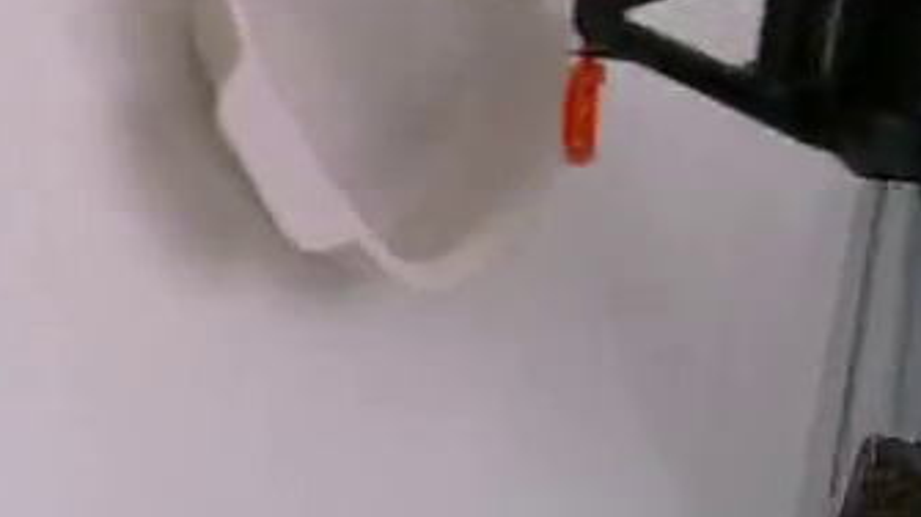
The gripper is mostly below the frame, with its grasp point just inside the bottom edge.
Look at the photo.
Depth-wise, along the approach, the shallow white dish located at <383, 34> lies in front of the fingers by 33.0 centimetres.
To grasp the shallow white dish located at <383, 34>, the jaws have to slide right.
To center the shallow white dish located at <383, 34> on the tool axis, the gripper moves 2.6 centimetres to the right and 8.9 centimetres down.
